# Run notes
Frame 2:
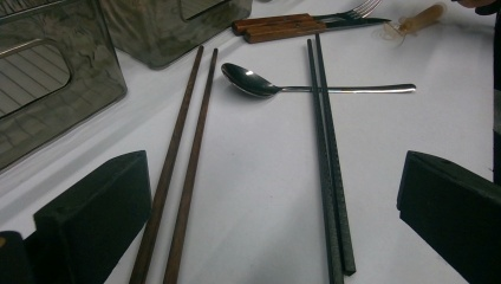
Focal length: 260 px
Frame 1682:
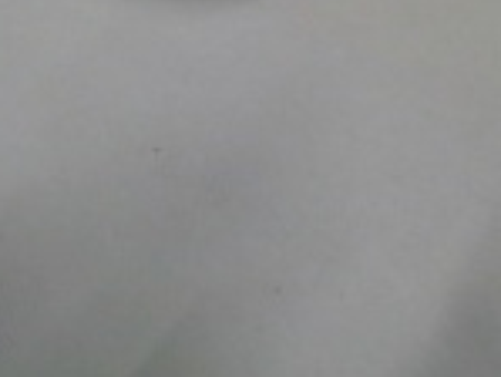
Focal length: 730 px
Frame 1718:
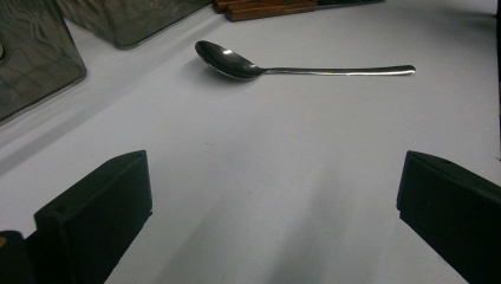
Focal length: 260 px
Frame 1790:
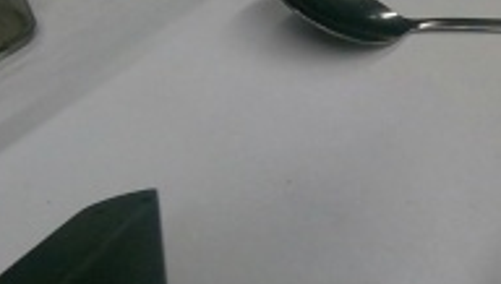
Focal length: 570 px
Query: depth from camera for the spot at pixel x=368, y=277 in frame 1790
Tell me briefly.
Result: Close to 13.8 cm.
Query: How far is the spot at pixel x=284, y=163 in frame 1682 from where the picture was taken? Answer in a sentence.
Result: The spot at pixel x=284, y=163 in frame 1682 sits about 15.7 cm away.
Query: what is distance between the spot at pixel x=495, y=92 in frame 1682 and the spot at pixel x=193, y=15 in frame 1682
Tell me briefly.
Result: Roughly 7.6 cm in a straight line.
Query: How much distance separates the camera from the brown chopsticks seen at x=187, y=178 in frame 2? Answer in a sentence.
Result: It's roughly 16.2 cm from the lens.
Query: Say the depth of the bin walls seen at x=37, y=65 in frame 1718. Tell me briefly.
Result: About 14.5 cm from the camera.
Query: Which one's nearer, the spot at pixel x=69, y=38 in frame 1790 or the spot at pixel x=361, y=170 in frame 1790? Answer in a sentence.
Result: The spot at pixel x=361, y=170 in frame 1790 sits closer.
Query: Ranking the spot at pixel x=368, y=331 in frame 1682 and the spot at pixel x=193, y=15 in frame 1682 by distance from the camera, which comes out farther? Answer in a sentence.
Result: The more distant is the spot at pixel x=193, y=15 in frame 1682.
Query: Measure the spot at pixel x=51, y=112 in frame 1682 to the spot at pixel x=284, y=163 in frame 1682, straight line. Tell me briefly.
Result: Approximately 5.1 cm.
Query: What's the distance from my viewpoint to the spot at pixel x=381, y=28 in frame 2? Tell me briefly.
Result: Around 32.0 cm.
